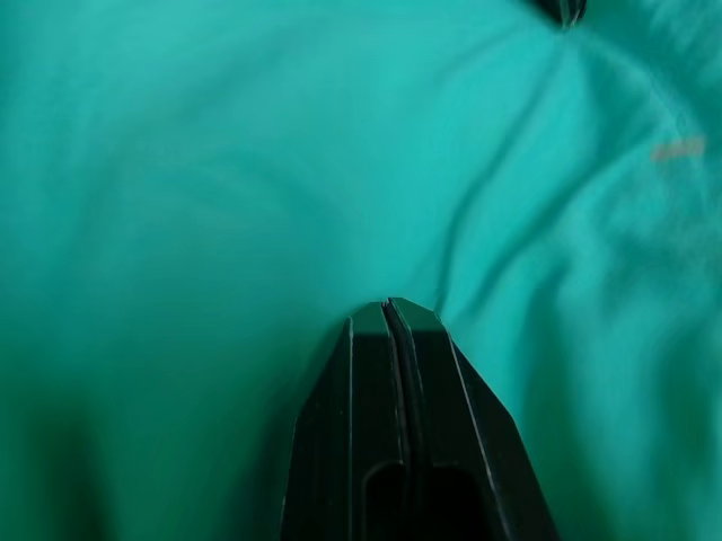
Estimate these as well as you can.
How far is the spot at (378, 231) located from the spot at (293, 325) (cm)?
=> ~3.2 centimetres.
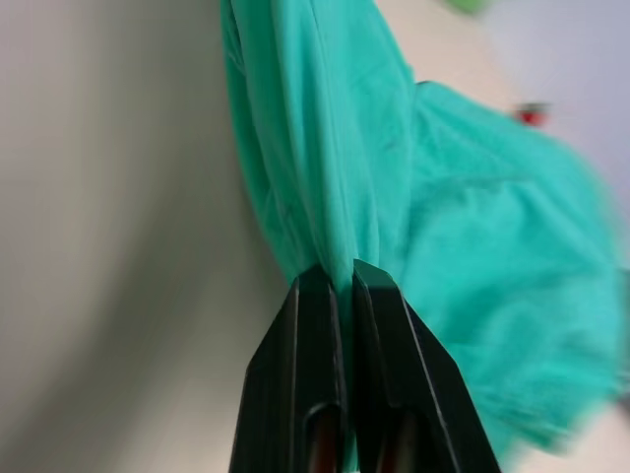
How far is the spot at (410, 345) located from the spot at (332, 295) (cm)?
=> ~1.7 centimetres.
